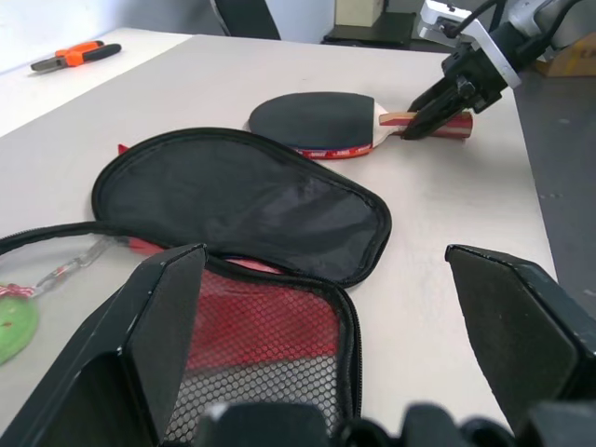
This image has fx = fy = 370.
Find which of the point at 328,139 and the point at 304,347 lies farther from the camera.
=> point at 328,139
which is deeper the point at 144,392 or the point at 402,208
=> point at 402,208
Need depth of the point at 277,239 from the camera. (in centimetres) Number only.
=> 28
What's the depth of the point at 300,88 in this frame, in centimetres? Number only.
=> 54
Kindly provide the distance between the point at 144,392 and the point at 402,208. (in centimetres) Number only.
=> 29
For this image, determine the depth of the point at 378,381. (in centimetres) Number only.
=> 21
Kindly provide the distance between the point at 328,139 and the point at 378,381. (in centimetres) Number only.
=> 27
